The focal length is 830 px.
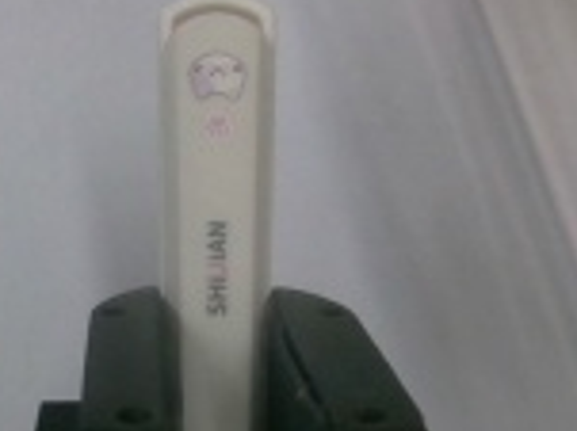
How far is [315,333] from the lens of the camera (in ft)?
0.299

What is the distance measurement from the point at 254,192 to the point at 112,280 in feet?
0.238

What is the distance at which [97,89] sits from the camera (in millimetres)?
172

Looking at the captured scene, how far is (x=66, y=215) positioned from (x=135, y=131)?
2.3 cm

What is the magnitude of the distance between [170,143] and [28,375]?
0.246 feet

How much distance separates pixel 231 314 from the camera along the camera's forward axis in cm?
9.2

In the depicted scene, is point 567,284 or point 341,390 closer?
point 341,390

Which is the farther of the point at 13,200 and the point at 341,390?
the point at 13,200

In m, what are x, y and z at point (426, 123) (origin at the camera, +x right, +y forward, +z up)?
(0.026, 0.176, 0.018)

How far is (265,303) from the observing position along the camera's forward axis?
0.095m

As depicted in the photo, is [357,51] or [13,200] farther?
[357,51]

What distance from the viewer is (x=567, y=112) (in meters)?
0.179

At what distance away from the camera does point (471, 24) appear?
0.187 m

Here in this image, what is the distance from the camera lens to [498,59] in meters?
0.184

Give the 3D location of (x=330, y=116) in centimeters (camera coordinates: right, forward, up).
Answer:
(0.8, 17.4, 2.0)

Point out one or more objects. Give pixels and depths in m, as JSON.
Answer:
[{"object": "white nail clipper", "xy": [215, 196], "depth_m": 0.090}]

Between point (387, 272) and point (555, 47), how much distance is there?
0.203ft

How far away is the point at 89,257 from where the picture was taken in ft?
0.513
